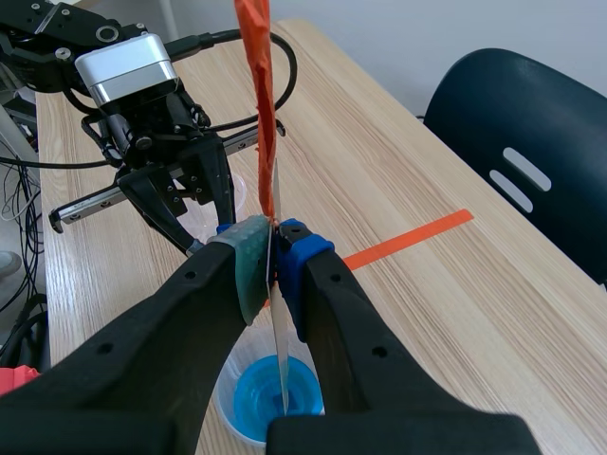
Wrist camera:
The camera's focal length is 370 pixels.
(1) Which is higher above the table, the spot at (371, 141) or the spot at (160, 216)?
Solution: spot at (160, 216)
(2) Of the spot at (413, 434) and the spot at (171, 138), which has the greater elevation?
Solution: spot at (413, 434)
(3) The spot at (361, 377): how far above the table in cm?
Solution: 33.8
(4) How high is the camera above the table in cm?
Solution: 40.0
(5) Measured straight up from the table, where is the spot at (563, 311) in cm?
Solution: 0.0
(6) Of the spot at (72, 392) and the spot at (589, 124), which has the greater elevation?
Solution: spot at (72, 392)
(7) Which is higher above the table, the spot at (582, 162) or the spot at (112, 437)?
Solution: spot at (112, 437)
